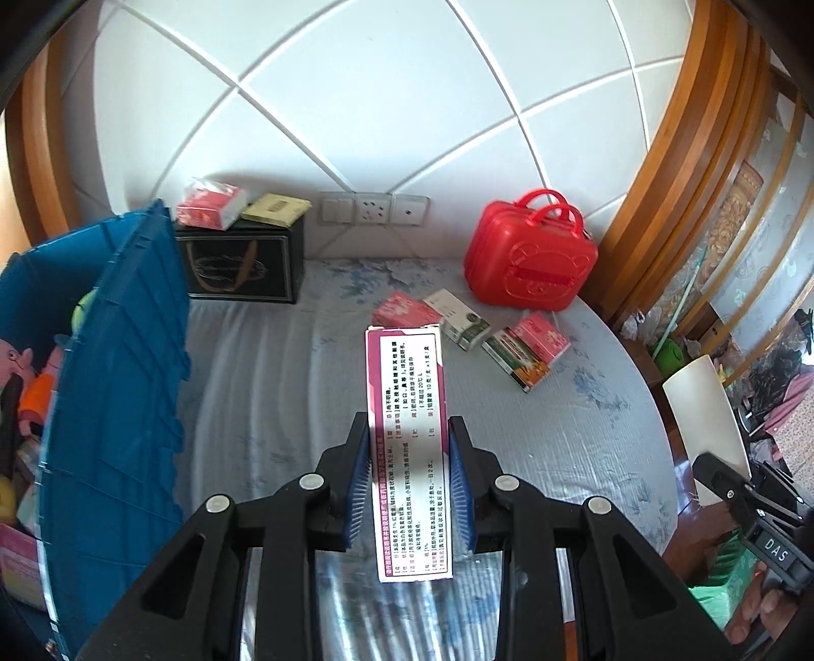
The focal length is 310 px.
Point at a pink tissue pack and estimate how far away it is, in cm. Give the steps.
Position in the image: (404, 310)
Opposite edges: (375, 309), (434, 309)
Size in pixels = 434 − 375 = 59 px
True size ≈ 11.3 cm
Depth = focal length × true size / size in pixels = 310 × 11.3 / 59 = 59.4 cm
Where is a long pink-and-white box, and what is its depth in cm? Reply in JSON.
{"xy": [407, 438], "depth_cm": 10.7}
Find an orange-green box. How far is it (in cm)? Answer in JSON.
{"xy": [516, 359], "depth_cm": 61.7}
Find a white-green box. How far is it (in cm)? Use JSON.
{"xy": [458, 319], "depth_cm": 63.4}
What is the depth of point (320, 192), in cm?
60.1
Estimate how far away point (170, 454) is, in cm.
28.3
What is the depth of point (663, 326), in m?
1.117
